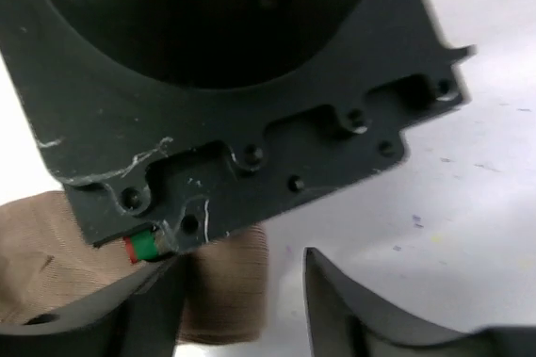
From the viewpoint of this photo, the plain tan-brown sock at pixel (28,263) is 16.8cm away.
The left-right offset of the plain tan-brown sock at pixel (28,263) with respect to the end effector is 10.1cm to the left.
